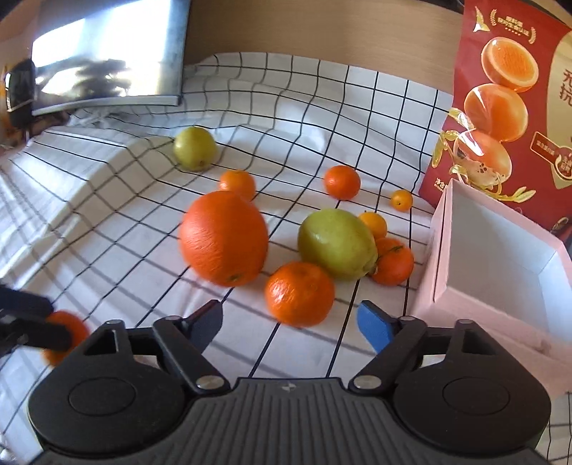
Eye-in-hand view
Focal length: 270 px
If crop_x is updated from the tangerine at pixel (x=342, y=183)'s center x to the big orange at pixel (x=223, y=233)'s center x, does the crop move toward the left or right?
left
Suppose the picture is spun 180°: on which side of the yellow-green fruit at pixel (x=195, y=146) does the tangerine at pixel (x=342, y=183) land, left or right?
left
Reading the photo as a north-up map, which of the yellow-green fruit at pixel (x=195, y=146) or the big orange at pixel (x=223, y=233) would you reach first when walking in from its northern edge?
the yellow-green fruit
